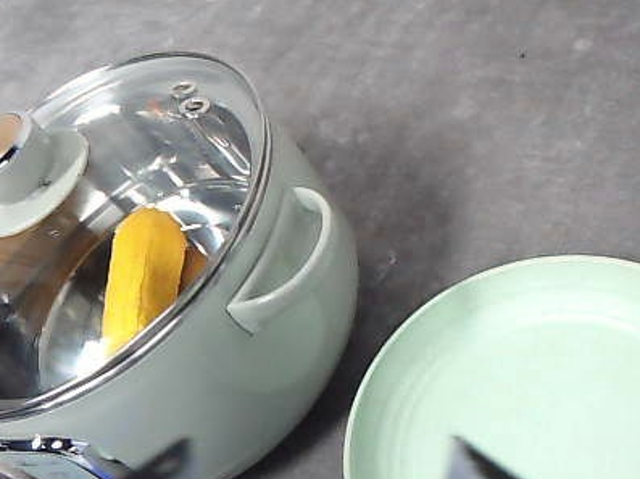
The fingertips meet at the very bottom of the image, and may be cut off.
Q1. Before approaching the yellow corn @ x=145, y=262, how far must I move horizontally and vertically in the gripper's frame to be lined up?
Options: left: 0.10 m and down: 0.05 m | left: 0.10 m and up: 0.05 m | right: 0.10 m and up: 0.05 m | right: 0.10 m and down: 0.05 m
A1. left: 0.10 m and down: 0.05 m

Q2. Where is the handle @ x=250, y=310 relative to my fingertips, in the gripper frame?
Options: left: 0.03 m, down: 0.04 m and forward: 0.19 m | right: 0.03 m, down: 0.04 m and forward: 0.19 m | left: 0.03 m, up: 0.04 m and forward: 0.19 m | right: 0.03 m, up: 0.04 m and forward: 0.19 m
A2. left: 0.03 m, down: 0.04 m and forward: 0.19 m

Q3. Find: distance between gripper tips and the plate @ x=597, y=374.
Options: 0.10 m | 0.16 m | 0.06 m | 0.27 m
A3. 0.27 m

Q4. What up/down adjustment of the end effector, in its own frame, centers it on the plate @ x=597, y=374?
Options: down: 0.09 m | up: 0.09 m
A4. down: 0.09 m

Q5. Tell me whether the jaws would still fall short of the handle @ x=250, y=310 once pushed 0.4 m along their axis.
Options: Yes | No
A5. No

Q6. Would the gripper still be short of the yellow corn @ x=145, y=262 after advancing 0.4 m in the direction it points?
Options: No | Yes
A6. No

